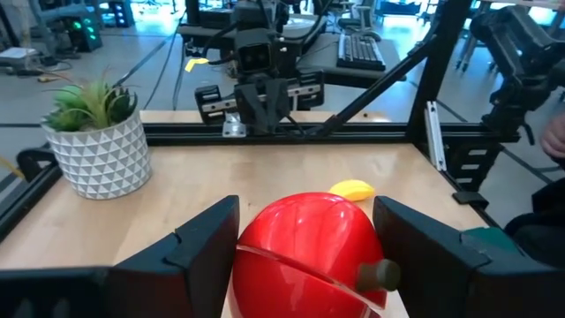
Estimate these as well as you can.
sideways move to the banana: right by 98 mm
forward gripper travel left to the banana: 328 mm
